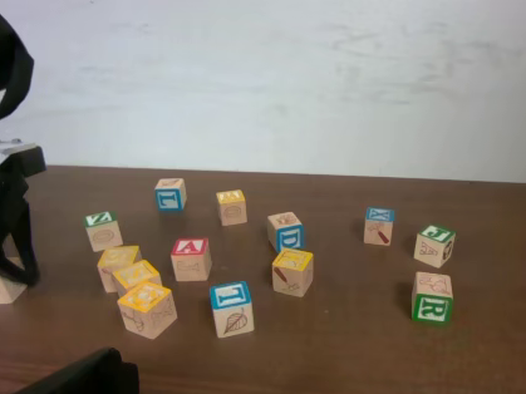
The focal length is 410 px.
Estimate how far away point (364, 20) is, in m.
0.516
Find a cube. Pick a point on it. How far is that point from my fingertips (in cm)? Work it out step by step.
Where the fingertips would meet: at (324, 374), depth ≈ 9.5 cm
Cube: at (146, 305), depth ≈ 31.8 cm
Ahead = object depth - fingertip depth = 31.8 - 9.5 = 22.3 cm
Right of the fingertips ≈ -14.0 cm
Down from the fingertips ≈ 2.9 cm
Straight-line distance = sqrt(ahead^2 + right^2 + down^2) = sqrt(22.3^2 + (-14.0)^2 + 2.9^2) = 26.5 cm
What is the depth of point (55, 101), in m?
0.586
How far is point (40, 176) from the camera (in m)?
0.601
